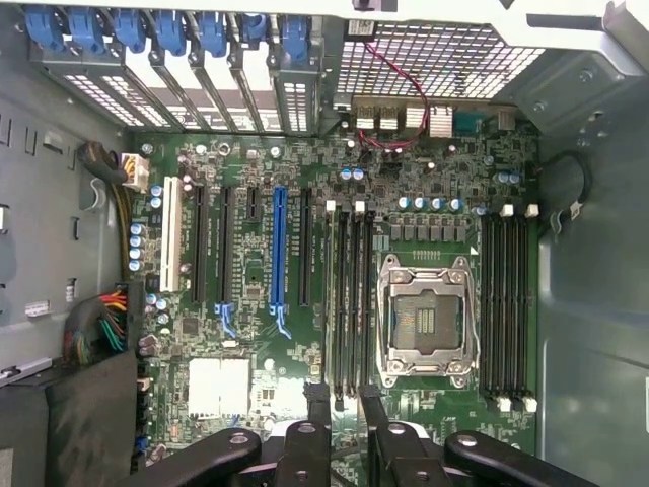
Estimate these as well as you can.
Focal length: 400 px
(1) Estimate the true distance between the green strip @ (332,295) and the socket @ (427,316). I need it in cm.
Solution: Looks like 7.6 cm.
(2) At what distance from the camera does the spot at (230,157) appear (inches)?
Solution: Close to 12.4 in.
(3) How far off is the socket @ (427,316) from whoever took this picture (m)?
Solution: It's roughly 0.312 m from the lens.
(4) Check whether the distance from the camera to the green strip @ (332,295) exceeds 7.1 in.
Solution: Yes
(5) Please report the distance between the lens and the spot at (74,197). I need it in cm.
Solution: About 24.8 cm.
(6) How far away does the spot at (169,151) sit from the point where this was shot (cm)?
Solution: 31.3 cm.
